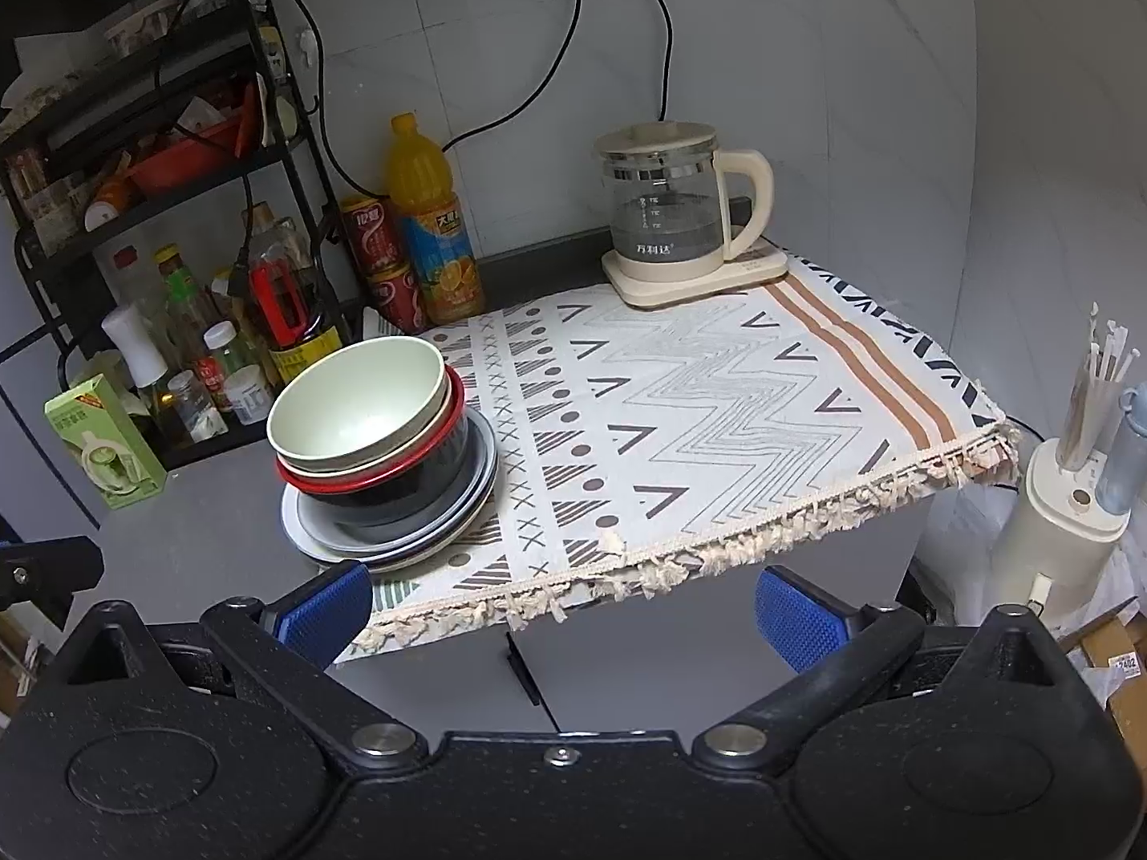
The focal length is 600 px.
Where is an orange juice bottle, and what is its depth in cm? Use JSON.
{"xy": [421, 184], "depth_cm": 65.5}
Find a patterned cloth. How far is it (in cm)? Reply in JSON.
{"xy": [670, 445], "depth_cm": 51.6}
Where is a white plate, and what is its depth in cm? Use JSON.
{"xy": [318, 521], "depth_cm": 45.4}
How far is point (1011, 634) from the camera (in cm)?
7.0
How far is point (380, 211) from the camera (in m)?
0.690
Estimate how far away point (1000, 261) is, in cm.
91.4
